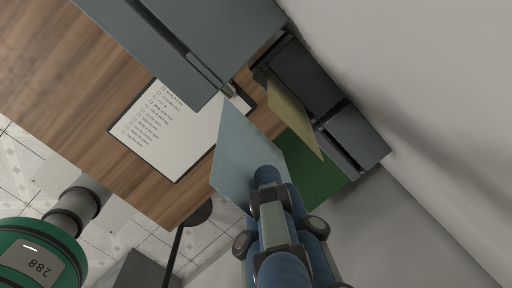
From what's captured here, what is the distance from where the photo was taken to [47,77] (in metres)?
0.696

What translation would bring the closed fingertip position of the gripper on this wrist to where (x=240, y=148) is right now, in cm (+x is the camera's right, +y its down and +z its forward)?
(-2.0, -2.9, 3.0)

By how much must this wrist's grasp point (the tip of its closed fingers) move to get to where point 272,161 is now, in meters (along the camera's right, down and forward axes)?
(0.004, -0.017, 0.072)

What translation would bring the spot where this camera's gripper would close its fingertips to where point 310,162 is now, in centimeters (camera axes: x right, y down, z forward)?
(21.2, 4.3, 104.2)

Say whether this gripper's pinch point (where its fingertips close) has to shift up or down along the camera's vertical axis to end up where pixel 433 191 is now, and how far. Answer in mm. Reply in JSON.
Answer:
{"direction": "down", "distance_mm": 31}

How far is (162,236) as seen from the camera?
198.8cm

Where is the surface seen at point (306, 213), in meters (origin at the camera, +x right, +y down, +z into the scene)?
(0.026, 0.036, 0.156)

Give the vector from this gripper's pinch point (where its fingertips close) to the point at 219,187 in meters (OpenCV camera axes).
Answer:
(-0.026, -0.012, -0.037)

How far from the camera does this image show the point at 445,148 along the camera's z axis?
0.549 feet

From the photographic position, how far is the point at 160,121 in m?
0.748

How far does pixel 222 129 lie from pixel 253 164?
3.2cm

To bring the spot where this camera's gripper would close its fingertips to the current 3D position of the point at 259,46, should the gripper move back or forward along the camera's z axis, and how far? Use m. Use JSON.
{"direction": "forward", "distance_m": 0.112}

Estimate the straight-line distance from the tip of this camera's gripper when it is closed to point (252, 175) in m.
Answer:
0.020

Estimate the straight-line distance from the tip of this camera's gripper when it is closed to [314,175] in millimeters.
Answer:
1096

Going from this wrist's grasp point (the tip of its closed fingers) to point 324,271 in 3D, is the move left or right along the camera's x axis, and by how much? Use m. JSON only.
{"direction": "right", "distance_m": 0.018}

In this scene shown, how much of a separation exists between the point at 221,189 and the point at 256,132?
14.3cm

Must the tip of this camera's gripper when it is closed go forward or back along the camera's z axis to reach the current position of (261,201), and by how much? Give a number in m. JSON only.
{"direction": "back", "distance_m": 0.040}

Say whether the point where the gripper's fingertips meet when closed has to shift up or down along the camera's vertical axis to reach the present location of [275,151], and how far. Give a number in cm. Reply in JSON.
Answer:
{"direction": "up", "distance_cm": 2.5}

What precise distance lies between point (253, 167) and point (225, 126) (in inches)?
1.50

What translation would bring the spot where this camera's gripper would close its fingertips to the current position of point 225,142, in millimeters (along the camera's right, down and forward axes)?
(-29, -33, 15)
